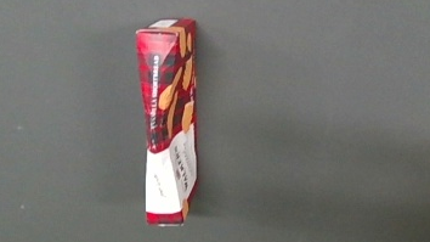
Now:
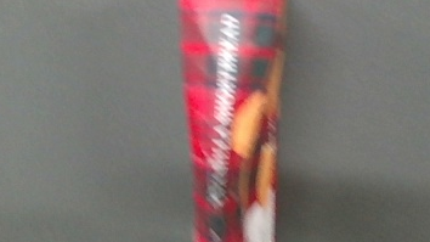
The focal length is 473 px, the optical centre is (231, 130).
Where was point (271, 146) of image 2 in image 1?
[190, 102]
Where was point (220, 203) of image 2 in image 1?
[154, 129]
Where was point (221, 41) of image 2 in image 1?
[154, 66]
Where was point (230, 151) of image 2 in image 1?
[157, 108]
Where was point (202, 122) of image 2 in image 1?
[147, 97]
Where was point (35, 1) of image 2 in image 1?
[71, 28]
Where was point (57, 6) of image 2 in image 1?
[83, 30]
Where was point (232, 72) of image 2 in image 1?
[159, 78]
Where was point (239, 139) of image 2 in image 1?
[162, 104]
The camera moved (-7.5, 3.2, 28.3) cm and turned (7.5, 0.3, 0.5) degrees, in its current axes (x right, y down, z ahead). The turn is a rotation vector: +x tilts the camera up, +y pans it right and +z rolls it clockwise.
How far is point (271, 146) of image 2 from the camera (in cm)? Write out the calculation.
In image 1: (190, 102)
Lens distortion: small
With the camera's turn undone = (190, 102) rotated by (-7.5, -0.3, -0.5) degrees = (187, 164)
Parallax in x = 187 - 271 = -84 px
Pixels from centre = 187 - 231 = -44 px
Depth = (focal length × move right - pixels from centre × move ahead) / parallax = (473 × (-7.5) - (-44) × 28.3) / (-84) = (-3547.5 - (-1245.2)) / (-84) = -2302.3 / (-84) = 27.4 cm
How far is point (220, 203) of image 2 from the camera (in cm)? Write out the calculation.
In image 1: (154, 129)
Lens distortion: small
With the camera's turn undone = (154, 129) rotated by (-7.5, -0.3, -0.5) degrees = (151, 192)
Parallax in x = 151 - 220 = -69 px
Pixels from centre = 151 - 231 = -80 px
Depth = (focal length × move right - pixels from centre × move ahead) / parallax = (473 × (-7.5) - (-80) × 28.3) / (-69) = (-3547.5 - (-2264)) / (-69) = -1283.5 / (-69) = 18.6 cm
